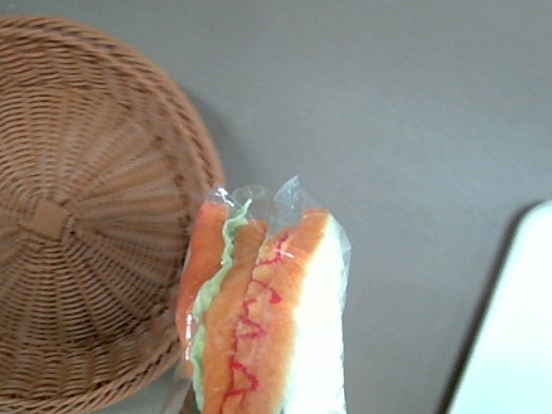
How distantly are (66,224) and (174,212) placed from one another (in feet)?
0.287

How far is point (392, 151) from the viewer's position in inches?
16.18

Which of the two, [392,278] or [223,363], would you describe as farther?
[392,278]

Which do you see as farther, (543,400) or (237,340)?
(543,400)

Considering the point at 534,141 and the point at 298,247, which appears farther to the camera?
the point at 534,141

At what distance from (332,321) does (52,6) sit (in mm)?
373

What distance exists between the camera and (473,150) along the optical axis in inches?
16.21

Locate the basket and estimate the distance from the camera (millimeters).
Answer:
(23, 210), 390 millimeters

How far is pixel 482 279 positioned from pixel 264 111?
0.234 metres

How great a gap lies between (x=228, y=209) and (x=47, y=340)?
29.5 centimetres

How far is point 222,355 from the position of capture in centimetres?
12.8

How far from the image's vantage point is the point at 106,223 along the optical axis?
39.1cm

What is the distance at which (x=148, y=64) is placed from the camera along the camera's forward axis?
34.8cm

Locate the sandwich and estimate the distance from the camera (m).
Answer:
(255,329), 0.131 m

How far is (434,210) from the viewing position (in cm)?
41.3

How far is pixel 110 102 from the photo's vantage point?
1.278ft

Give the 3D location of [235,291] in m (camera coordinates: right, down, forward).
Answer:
(-0.012, 0.025, 0.142)

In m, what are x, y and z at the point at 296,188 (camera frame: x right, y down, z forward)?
(0.015, -0.014, 0.366)

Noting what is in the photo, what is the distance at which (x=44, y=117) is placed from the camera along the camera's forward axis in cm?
38.8
